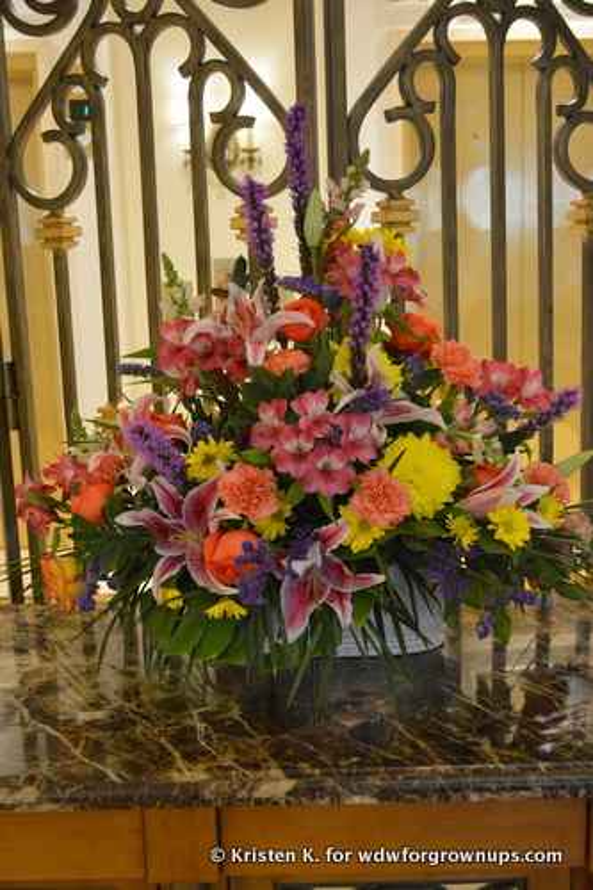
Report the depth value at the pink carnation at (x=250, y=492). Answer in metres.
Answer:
1.813 metres, roughly.
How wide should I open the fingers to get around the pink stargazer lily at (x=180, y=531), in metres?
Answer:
About 0.128 metres across.
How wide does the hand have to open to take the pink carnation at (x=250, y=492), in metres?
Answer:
I'd estimate 0.069 metres.
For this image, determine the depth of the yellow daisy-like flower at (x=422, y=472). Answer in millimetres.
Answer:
I'd say 1843 millimetres.
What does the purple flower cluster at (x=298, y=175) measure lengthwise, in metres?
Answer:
I'd guess 0.193 metres.
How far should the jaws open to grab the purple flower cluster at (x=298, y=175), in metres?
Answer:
It's about 0.024 metres across.
